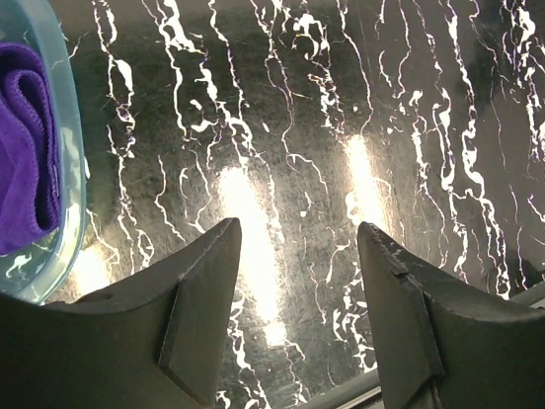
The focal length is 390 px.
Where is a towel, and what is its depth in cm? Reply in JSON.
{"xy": [22, 158], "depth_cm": 27.1}
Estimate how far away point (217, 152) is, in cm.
36.4
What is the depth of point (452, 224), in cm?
46.9
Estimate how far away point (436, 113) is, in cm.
45.5
